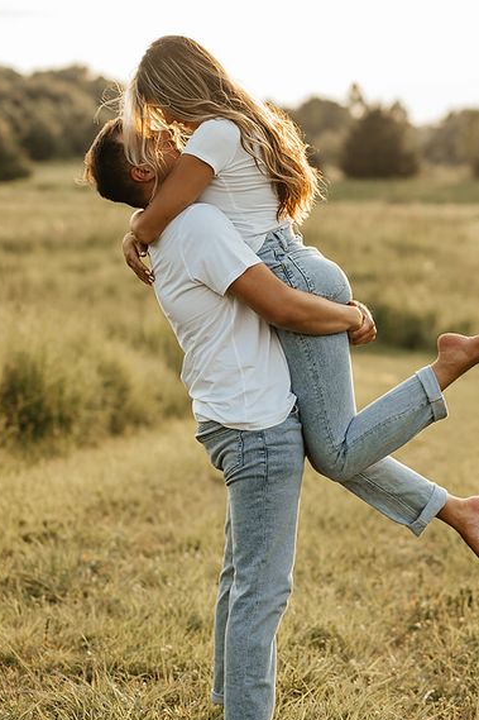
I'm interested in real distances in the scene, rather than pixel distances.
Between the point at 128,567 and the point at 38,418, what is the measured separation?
3171mm

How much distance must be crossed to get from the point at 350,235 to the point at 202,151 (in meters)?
20.0

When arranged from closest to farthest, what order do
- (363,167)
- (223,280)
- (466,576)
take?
(223,280) → (466,576) → (363,167)

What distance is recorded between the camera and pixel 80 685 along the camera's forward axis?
361 centimetres

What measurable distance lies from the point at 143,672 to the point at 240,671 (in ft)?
2.87

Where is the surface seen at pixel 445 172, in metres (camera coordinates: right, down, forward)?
(13.55, -12.31, 65.93)

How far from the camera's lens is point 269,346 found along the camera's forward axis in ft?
10.1

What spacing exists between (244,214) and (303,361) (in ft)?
1.57

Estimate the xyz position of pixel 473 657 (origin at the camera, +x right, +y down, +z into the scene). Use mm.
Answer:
(910, 1158, 3845)

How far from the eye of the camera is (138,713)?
3.30 m

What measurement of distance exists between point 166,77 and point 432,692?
2.30m

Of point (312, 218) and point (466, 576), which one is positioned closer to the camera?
point (466, 576)

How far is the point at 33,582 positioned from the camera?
15.4ft

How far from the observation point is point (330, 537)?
219 inches

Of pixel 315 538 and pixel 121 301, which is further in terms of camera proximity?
pixel 121 301

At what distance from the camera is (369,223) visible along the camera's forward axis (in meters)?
26.2

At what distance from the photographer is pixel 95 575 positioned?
4.82 m

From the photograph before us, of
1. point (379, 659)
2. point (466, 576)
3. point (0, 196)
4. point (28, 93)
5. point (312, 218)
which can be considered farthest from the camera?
point (28, 93)

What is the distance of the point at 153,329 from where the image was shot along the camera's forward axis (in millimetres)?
11682

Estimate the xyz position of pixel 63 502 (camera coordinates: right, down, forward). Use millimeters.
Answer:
(-1008, 826, 5918)

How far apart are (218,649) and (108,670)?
0.50 m

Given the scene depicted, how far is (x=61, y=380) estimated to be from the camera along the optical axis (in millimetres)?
8138

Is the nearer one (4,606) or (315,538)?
(4,606)
